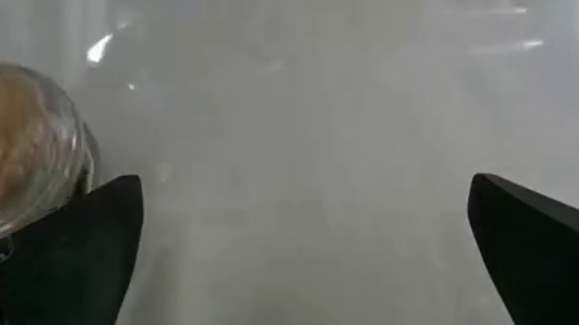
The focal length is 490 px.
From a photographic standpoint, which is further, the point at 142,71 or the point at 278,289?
the point at 142,71

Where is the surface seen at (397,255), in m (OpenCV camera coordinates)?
(0.032, 0.027, 0.148)

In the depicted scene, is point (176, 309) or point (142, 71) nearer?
point (176, 309)

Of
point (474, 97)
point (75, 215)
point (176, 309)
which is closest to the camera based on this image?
point (75, 215)

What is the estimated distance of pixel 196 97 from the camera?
0.528 ft

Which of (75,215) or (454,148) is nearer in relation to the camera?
(75,215)

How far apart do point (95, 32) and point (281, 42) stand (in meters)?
0.066

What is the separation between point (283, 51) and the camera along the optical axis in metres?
0.174

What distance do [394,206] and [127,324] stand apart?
8.4 centimetres

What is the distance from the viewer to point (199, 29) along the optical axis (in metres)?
0.173

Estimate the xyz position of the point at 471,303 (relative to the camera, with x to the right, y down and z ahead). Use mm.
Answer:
(52, 40, 145)

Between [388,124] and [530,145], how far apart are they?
0.163 ft

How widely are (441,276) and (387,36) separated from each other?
88 millimetres

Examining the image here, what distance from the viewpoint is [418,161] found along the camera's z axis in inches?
6.38

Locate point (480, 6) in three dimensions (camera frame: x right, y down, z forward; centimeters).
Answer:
(7.7, -6.3, 19.6)

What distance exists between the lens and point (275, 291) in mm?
139

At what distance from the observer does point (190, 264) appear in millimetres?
139

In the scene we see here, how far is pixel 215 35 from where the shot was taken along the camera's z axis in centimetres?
17.3

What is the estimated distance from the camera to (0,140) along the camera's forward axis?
0.084 meters

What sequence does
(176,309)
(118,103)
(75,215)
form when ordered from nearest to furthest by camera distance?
(75,215) < (176,309) < (118,103)

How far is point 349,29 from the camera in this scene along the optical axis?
0.182 meters

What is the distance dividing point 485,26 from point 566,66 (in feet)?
0.111

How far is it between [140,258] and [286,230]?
0.042 metres
